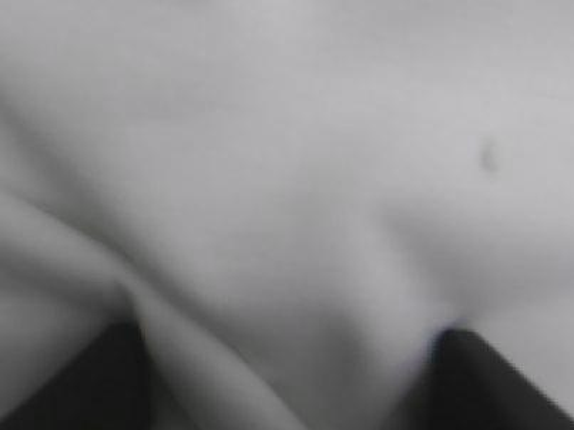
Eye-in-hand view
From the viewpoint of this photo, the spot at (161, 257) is 11.2 cm away.
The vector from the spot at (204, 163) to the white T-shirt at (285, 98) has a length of 1.6 cm.
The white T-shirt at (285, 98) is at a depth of 10.6 cm.
